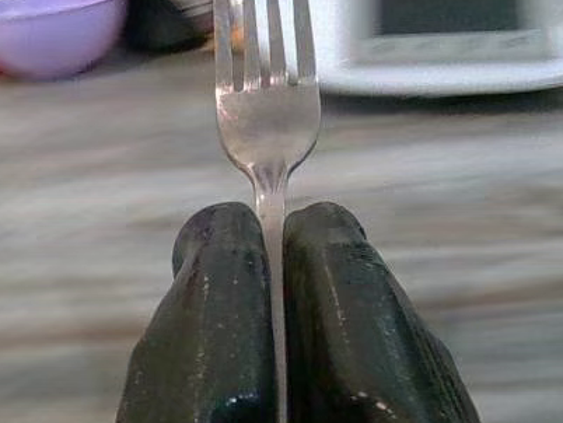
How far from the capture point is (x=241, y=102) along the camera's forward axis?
126mm

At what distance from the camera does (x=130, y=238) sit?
24.9cm

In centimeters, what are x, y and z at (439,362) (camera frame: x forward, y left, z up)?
(6.6, -1.7, -1.7)

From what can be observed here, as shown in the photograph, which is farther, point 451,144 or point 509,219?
point 451,144

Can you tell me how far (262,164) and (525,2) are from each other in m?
0.289

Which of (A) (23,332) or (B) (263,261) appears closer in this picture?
(B) (263,261)

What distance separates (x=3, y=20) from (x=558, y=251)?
420mm

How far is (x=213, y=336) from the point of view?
62 millimetres

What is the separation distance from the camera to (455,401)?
0.206 feet

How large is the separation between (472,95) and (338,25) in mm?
100

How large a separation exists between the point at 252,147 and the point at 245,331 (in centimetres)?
6.5

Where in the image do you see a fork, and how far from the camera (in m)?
[269, 123], 0.124 m

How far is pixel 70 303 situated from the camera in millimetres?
209

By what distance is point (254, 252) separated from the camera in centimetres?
7.8

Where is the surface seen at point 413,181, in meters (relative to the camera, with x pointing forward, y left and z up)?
(0.286, -0.063, 0.015)

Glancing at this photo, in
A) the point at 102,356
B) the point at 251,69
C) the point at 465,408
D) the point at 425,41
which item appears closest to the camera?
the point at 465,408

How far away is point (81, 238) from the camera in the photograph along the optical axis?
0.250 m

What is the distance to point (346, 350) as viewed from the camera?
0.063 meters
